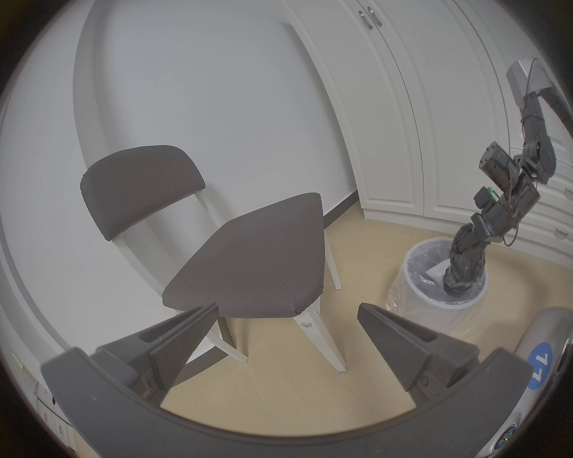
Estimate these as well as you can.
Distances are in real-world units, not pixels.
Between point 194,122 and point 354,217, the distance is 1128 mm.
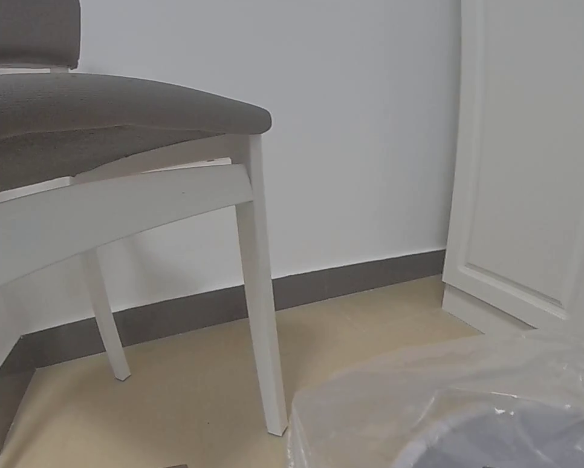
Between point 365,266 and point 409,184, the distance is 283 mm.
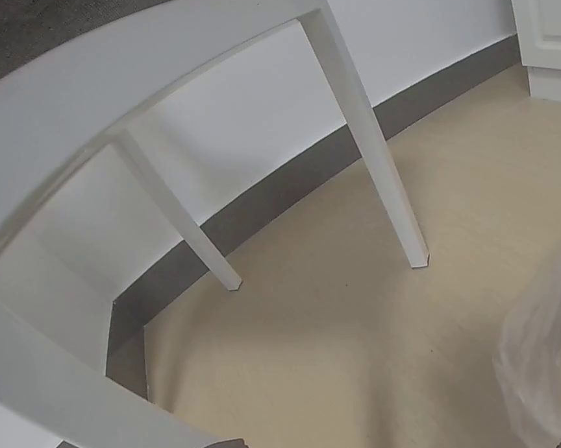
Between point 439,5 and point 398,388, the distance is 886 mm.
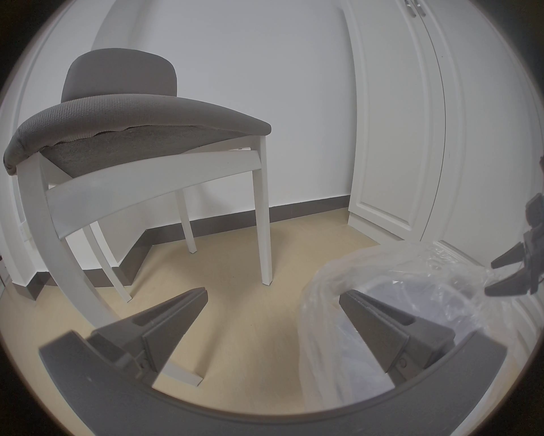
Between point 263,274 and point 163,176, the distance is 384 mm.
